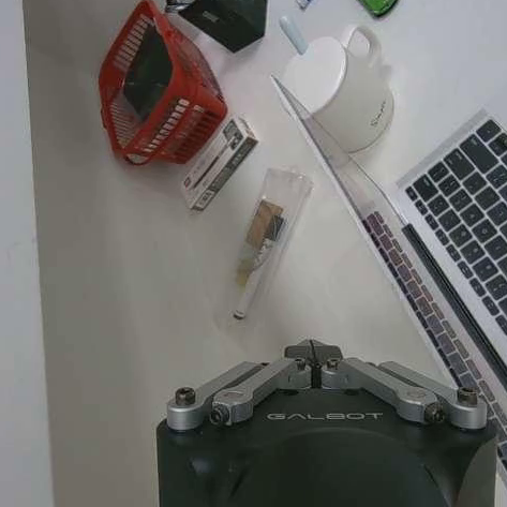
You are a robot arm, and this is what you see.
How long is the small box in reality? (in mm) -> Approximately 152mm
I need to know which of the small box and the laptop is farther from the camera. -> The small box
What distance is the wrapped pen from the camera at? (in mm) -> Approximately 539mm
